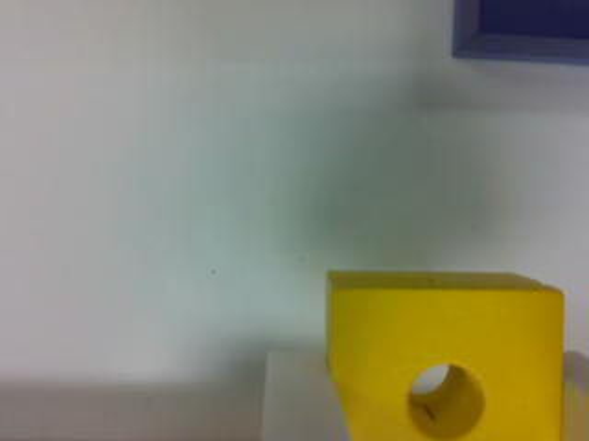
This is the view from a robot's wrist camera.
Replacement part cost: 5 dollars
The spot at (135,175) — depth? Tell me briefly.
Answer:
It's 19.2cm away.
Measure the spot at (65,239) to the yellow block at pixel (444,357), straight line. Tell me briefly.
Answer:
I get 13.2cm.
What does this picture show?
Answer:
A yellow block with a round hole sits between pale gripper fingers above a white surface, with part of a blue object in the top right corner.
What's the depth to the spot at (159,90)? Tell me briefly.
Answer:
Looks like 19.1cm.
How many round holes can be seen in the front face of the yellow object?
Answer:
There is one round hole.
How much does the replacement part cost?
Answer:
The replacement part costs 5 dollars.
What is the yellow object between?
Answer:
The gripper's fingers
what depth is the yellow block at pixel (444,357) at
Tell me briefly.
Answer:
The camera is 12.4cm from the yellow block at pixel (444,357).
